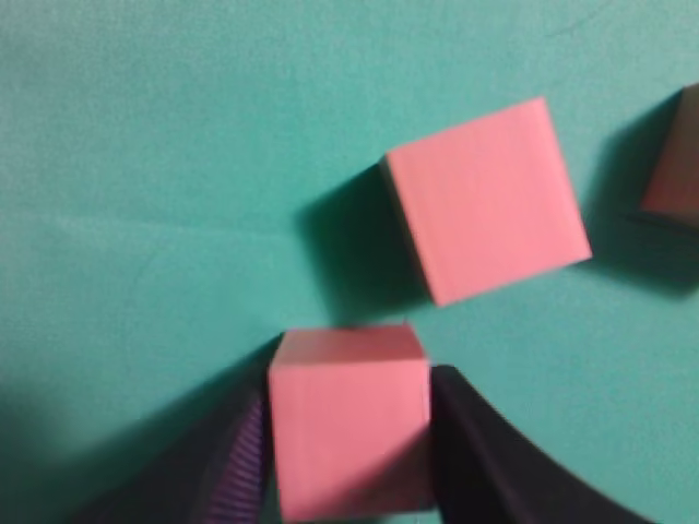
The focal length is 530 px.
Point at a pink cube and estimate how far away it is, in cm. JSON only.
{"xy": [486, 197], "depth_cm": 9.8}
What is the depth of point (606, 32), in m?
0.123
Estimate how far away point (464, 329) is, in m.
0.132
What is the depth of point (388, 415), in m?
0.099
